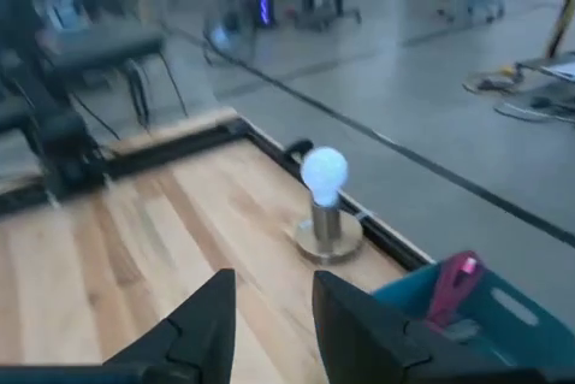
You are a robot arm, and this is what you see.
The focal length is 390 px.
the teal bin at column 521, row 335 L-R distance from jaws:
27 centimeters to the right.
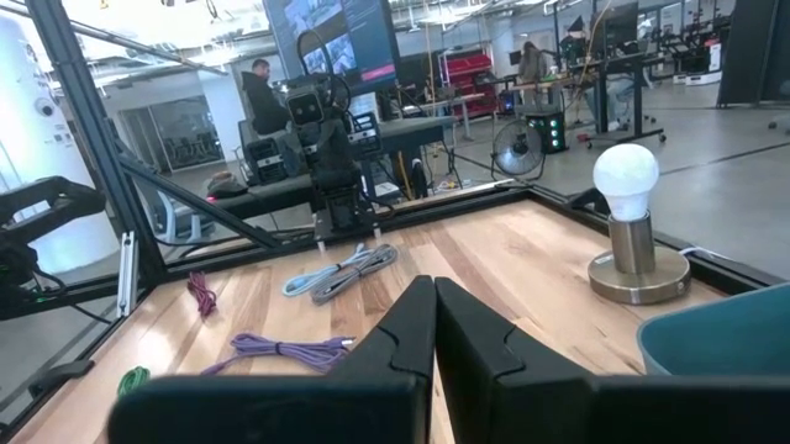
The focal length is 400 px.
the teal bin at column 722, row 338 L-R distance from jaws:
21 centimeters to the right.
